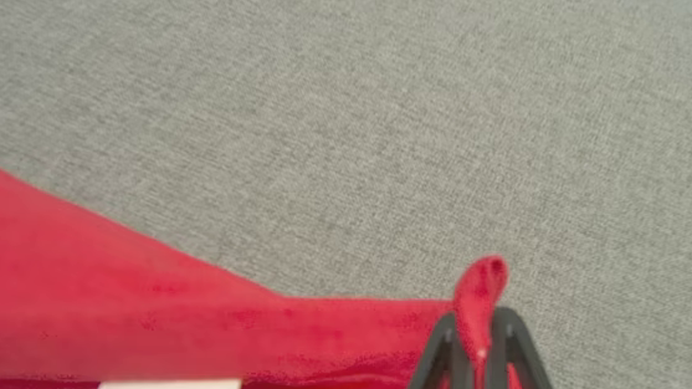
Operator: The spot at (200, 32) or the spot at (261, 183), farther from camera? Answer in JSON.
Robot: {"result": "spot at (200, 32)"}
Operator: How far is the spot at (338, 264) located from the spot at (232, 41)? Answer in meters. Answer in JSON.
Robot: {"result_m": 0.095}
Operator: Looking at this photo, what's the depth of the spot at (97, 60)? Answer in meters. Answer in JSON.
Robot: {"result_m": 0.217}
Operator: Any idea how far the spot at (200, 32) is from the spot at (632, 124)? Answer in meters. Answer in JSON.
Robot: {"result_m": 0.154}
